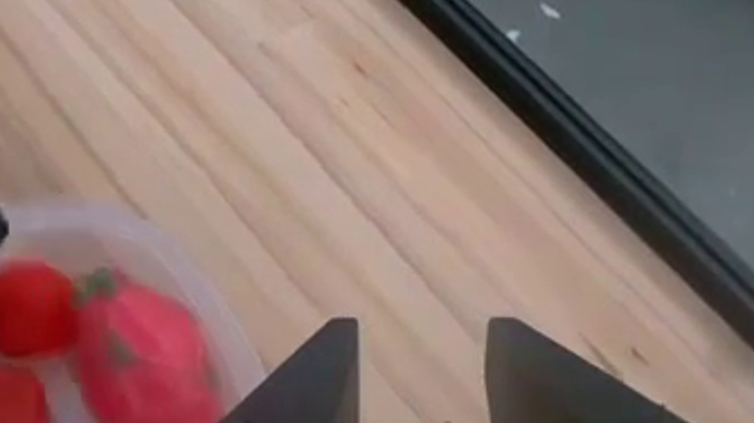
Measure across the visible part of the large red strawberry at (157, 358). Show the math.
Real size ≈ 4.7 cm
Endpoints: (78, 379), (205, 347)
Size in pixels = √((205 - 78)² + (379 - 347)²) = 131 px
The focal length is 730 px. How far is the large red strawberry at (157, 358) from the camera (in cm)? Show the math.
Depth = focal length × real size / size in pixels = 730 × 4.7 / 131 = 26.2 cm
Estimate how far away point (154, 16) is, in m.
0.41
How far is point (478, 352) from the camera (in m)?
0.36
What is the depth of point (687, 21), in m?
2.11
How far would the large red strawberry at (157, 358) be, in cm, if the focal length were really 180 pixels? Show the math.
Depth = focal length × real size / size in pixels = 180 × 4.7 / 131 = 6.5 cm
